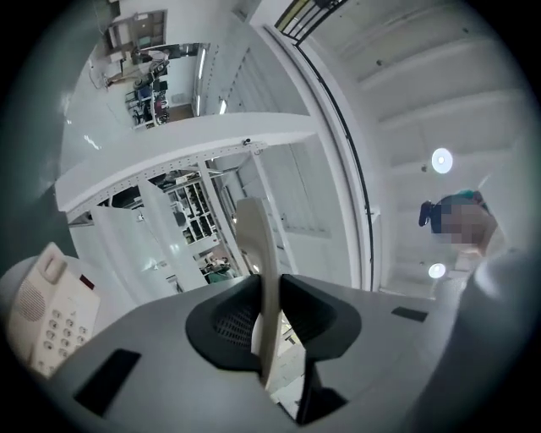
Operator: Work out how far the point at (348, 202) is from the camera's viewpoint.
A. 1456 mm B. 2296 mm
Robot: A. 1456 mm
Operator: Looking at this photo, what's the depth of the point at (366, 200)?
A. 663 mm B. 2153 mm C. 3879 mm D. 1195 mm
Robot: B. 2153 mm
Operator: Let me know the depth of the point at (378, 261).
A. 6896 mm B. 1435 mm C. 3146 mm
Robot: C. 3146 mm
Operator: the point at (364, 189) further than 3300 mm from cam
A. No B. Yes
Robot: A. No
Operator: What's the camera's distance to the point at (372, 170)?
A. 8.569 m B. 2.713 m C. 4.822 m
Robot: B. 2.713 m
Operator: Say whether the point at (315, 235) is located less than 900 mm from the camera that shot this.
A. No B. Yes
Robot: A. No
